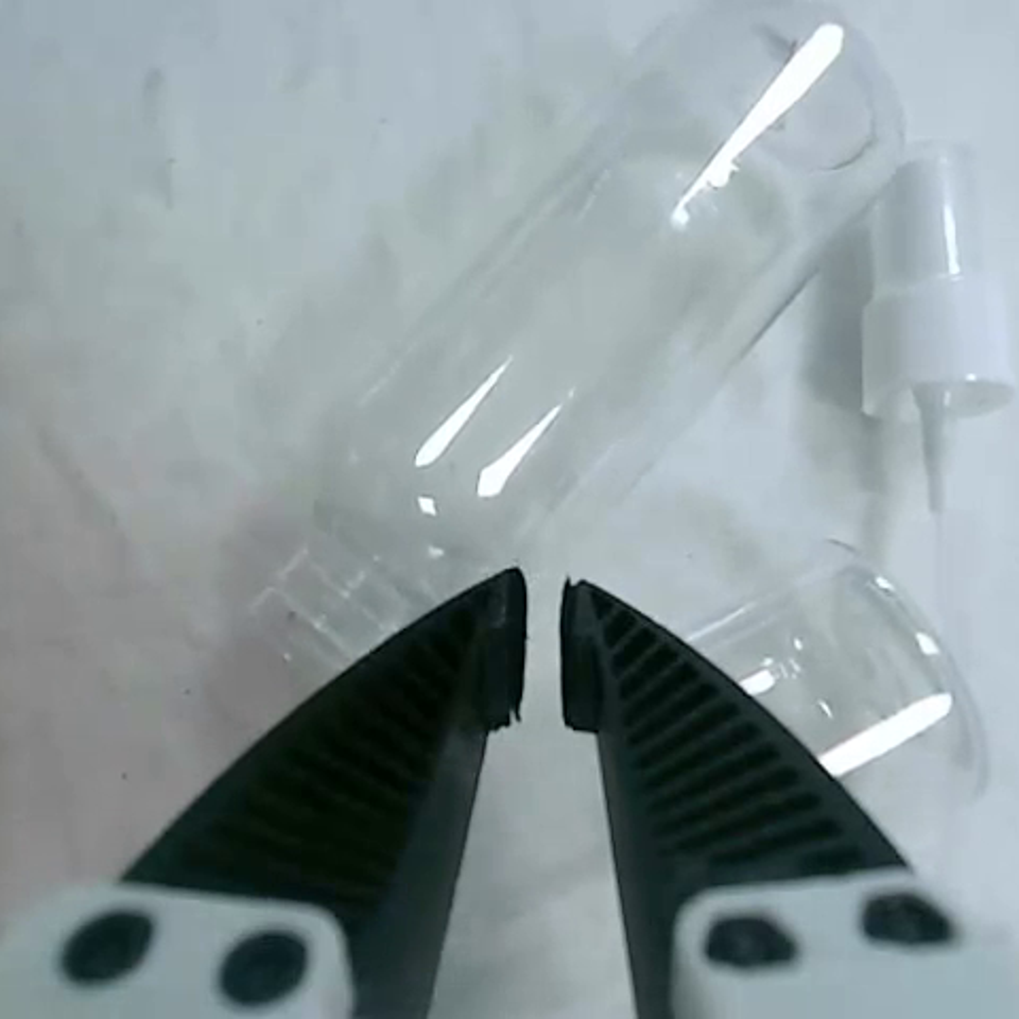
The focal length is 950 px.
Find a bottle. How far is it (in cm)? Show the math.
Position in the image: (750, 136)
Edge pixels: (473, 260), (673, 432)
Size in the image = √((673 − 473)² + (432 − 260)²) = 264 px
Real size ≈ 4.7 cm
Depth = focal length × real size ÷ size in the image = 950 × 4.7 ÷ 264 = 16.9 cm
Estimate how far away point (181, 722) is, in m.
0.15
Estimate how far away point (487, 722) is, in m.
0.12
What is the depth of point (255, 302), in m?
0.17
